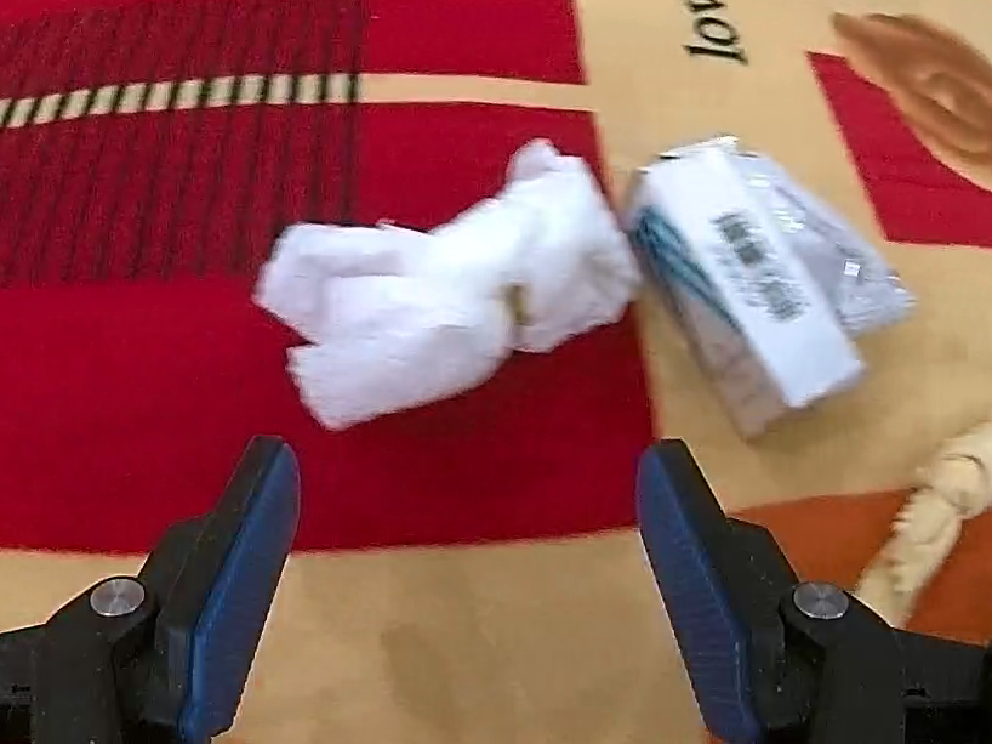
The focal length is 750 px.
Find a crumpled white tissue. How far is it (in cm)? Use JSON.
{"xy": [446, 293], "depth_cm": 14.6}
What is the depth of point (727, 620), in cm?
7.6
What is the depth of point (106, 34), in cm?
21.8
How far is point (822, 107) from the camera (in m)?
0.25
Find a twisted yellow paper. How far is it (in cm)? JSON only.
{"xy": [962, 493], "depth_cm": 16.3}
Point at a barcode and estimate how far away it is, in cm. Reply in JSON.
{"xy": [745, 280], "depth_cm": 17.2}
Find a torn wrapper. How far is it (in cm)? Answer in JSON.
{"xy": [851, 242], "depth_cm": 18.0}
